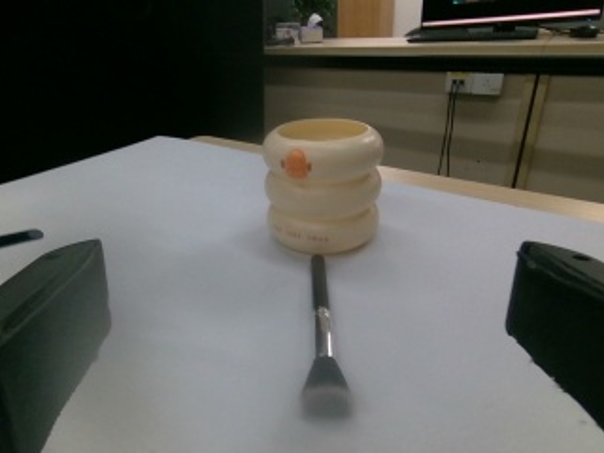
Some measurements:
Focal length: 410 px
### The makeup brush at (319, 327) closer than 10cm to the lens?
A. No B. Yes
A

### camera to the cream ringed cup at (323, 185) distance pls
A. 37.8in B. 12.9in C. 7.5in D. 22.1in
B

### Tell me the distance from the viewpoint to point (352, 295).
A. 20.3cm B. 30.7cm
B

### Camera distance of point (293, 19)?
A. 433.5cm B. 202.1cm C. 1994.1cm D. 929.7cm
B

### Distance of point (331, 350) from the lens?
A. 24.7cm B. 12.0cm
A

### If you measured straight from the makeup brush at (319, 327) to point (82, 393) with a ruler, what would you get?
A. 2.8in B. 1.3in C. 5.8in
C

